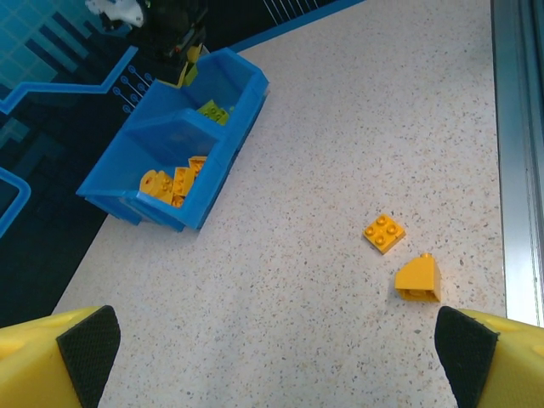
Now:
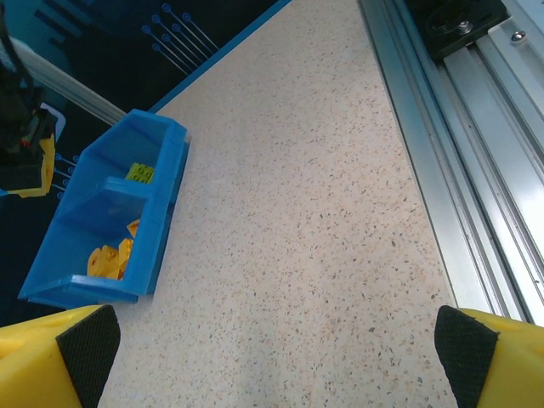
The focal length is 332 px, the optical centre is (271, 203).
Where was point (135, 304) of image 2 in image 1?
[179, 233]
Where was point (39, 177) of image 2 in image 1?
moved
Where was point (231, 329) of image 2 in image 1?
[274, 286]
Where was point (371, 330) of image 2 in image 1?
[417, 331]
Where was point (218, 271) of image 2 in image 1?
[271, 230]
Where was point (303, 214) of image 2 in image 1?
[374, 205]
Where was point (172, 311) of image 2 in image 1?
[217, 251]
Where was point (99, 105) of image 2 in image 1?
hidden
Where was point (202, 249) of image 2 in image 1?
[259, 204]
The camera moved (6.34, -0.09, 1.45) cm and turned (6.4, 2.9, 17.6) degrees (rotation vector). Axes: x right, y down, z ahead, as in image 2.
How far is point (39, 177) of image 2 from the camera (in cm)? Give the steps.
Match in image 1: it moved, so can't triangulate
Depth ≈ 34.5 cm
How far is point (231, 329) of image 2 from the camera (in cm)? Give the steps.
Match in image 1: (274, 286)
Lens distortion: small
With the camera's turn undone = (274, 286) rotated by (-6.4, -2.9, -17.6) degrees = (289, 324)
Shift in x = 289 - 231 = 58 px
Pixels from centre = 289 - 271 = 18 px
Depth = (focal length × move right - pixels from centre × move ahead) / shift = (332 × 6.34 - 18 × 1.45) / 58 = (2104.88 - 26.1) / 58 = 2078.78 / 58 = 35.8 cm
